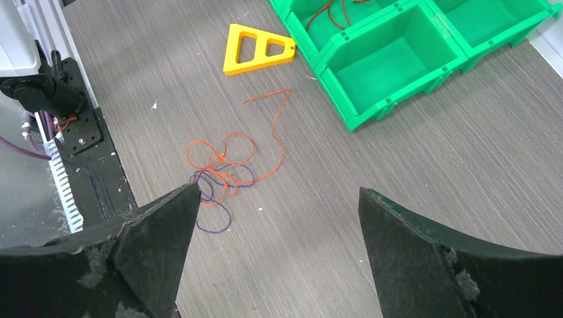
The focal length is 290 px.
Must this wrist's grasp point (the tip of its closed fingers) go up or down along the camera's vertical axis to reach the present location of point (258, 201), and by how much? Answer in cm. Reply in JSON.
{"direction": "down", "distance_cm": 5.1}

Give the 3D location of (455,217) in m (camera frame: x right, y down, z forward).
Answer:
(0.258, 0.086, 0.426)

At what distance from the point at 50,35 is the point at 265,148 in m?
0.533

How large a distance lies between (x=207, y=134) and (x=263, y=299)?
28.7 cm

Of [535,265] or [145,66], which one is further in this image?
[145,66]

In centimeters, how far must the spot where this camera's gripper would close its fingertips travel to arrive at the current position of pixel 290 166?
32.6

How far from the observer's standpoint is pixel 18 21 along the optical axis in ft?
1.202

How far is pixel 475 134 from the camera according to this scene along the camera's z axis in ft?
1.460

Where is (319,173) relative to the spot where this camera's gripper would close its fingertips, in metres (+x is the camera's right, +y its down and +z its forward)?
(0.062, 0.006, 0.317)

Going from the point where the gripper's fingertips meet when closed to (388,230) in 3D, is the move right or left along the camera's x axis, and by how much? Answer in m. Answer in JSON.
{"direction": "right", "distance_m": 0.043}

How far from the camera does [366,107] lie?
475 mm

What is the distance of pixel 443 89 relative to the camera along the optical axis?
0.466 m

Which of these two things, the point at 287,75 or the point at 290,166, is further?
the point at 287,75

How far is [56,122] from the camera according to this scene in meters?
0.556

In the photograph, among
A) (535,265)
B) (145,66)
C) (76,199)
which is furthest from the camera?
(145,66)

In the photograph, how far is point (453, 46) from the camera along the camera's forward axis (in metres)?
0.397

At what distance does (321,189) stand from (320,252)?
0.320 feet

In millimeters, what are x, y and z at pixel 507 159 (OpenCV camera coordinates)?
(341, 0, 431)

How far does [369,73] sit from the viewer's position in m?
0.486

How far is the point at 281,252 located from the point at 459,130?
34.1 centimetres

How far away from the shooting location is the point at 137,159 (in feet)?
1.692

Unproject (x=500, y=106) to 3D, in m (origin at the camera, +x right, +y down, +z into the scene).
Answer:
(0.343, -0.085, 0.448)

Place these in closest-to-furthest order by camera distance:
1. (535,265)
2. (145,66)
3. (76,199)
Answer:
(535,265) < (76,199) < (145,66)

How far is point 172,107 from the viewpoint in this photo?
0.527m

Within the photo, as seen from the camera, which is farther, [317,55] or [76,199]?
[76,199]

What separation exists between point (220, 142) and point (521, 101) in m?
0.489
